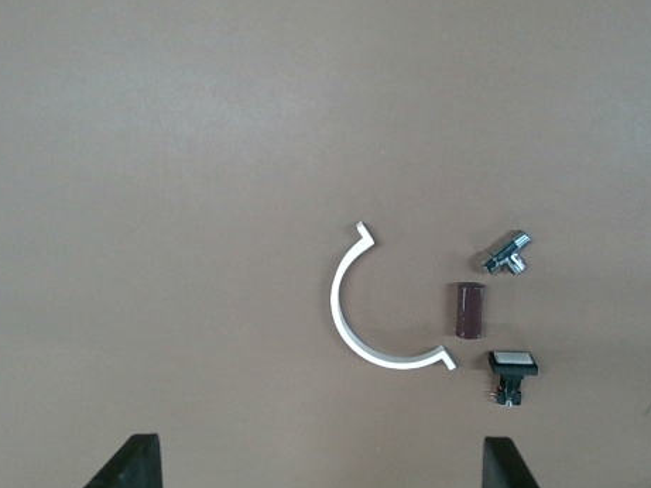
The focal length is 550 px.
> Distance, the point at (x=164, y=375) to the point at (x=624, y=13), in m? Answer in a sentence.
The point at (x=164, y=375) and the point at (x=624, y=13) sit about 0.669 m from each other.
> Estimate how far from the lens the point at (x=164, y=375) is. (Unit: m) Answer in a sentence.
The point at (x=164, y=375) appears at a camera distance of 0.678 m.
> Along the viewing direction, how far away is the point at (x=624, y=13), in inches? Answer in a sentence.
Relative to the camera, the point at (x=624, y=13) sits at a depth of 22.5 in.
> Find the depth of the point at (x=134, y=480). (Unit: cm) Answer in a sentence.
Looking through the camera, the point at (x=134, y=480) is about 13.4 cm away.
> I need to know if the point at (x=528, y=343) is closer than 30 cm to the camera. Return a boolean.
false
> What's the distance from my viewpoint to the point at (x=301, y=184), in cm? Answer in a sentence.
In this image, the depth of the point at (x=301, y=184) is roughly 63.1 cm.
